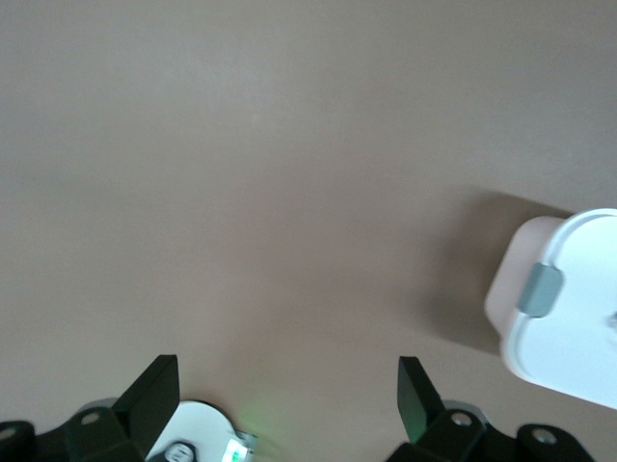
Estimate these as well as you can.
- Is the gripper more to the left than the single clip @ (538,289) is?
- Yep
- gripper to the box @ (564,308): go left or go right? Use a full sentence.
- In this image, the box @ (564,308) sits on the gripper's right.
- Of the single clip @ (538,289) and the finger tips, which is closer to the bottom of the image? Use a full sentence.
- The finger tips are nearer the bottom of the image than the single clip @ (538,289).
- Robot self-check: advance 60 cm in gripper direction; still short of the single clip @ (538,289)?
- Nope
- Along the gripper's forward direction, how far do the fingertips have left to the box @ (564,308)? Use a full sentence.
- Looking down the gripper's axis, the fingertips are behind the box @ (564,308) by 29.4 cm.
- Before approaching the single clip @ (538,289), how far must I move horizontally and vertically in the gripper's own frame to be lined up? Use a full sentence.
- The sideways and vertical offset from the gripper's axis to the single clip @ (538,289) is 28.5 cm right and 2.9 cm down.
